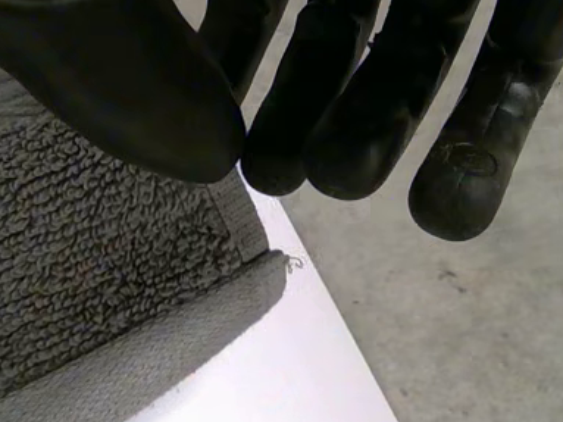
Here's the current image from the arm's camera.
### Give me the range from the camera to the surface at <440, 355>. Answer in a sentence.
It's 531 mm away.

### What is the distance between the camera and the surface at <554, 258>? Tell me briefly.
Estimated at 495 mm.

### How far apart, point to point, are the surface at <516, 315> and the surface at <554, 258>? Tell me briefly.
Looks like 59 mm.

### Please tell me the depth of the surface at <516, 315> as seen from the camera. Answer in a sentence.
I'd say 508 mm.

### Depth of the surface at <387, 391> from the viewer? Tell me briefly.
548 mm from the camera.

